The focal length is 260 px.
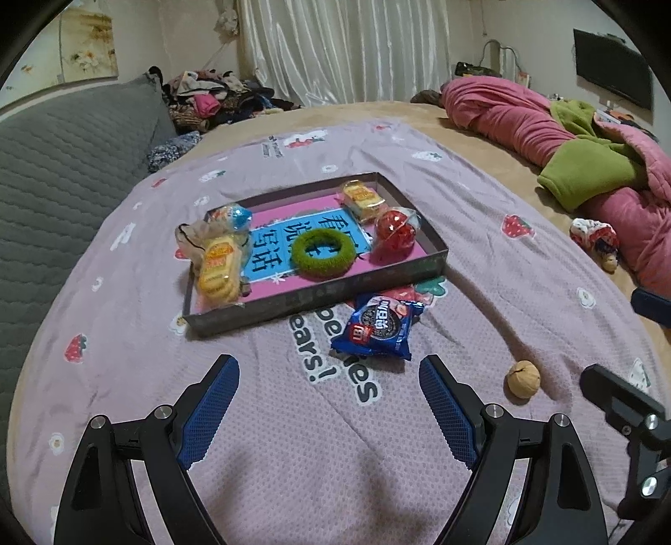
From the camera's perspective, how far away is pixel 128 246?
1.308 feet

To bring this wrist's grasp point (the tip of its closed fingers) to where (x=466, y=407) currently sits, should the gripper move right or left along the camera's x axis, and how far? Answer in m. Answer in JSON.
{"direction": "right", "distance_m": 0.046}

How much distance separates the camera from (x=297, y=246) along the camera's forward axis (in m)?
0.305

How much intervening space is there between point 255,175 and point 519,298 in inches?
20.89

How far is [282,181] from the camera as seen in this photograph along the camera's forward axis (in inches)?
18.19

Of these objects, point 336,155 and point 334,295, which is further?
point 336,155

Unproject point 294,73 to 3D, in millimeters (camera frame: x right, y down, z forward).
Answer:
(-333, -1905, 1699)

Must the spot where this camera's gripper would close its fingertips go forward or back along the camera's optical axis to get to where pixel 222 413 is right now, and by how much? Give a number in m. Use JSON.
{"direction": "back", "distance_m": 0.039}

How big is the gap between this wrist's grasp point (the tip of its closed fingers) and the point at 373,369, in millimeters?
95

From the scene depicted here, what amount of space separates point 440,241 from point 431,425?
201 mm

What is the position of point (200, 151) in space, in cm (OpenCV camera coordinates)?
(-55.9, -58.1, 89.4)

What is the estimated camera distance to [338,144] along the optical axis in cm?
59.9

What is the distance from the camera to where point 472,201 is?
373mm

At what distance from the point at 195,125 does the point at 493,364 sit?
178.1cm

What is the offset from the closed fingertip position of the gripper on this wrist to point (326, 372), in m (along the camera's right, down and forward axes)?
(-0.004, 0.039, 0.086)

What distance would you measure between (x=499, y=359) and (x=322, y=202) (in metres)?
0.340

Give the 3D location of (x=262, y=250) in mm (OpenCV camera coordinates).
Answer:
(-95, -51, 345)

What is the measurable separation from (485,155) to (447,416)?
28.61 inches

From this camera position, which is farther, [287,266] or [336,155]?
[336,155]

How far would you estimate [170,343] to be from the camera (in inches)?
9.79

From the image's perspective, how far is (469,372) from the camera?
19.0 centimetres

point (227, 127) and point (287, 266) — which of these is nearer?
point (287, 266)

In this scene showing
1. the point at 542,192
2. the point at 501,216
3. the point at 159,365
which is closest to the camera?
the point at 159,365

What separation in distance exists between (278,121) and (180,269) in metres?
1.048

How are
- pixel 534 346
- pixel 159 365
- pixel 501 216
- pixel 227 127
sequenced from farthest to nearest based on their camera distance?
pixel 227 127
pixel 501 216
pixel 159 365
pixel 534 346

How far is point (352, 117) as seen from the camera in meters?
0.933

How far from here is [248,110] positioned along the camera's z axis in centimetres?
141.4
